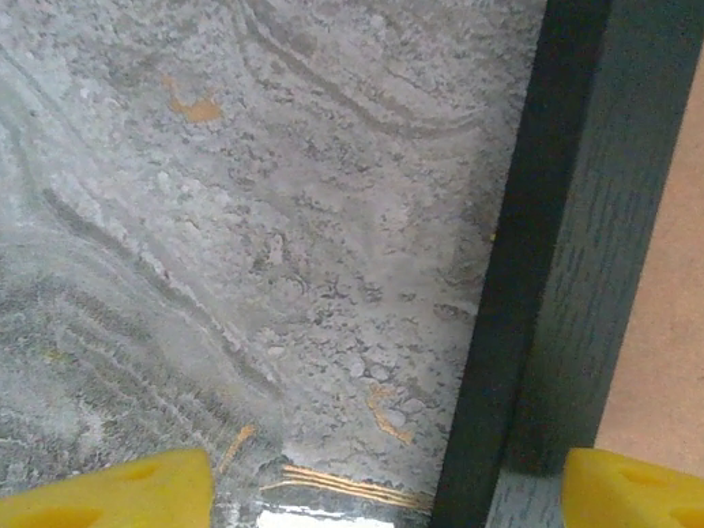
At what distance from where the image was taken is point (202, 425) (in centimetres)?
11.3

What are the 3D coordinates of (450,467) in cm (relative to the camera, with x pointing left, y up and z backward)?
(-2.1, -4.4, -11.3)

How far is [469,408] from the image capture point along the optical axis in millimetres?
110

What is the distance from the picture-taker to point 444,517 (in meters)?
0.113

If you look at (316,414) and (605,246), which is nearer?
(605,246)

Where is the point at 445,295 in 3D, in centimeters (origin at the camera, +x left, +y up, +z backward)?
(-2.0, -0.7, -11.4)

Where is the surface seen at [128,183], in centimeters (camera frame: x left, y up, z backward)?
(4.2, 1.5, -10.3)

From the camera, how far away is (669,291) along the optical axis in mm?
119

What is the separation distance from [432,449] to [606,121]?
0.077 meters

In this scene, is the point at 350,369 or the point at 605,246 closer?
the point at 605,246

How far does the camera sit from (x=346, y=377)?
114mm

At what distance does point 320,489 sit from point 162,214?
0.068 meters

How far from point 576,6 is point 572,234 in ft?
0.137

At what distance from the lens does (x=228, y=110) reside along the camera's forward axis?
103 mm

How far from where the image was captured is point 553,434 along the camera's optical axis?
0.319 ft

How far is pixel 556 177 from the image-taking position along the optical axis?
9.4 centimetres

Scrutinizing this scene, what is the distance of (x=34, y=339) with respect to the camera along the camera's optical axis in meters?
0.106

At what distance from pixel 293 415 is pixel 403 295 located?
0.035 meters

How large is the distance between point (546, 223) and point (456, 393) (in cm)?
4.5

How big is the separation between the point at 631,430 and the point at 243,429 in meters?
0.091
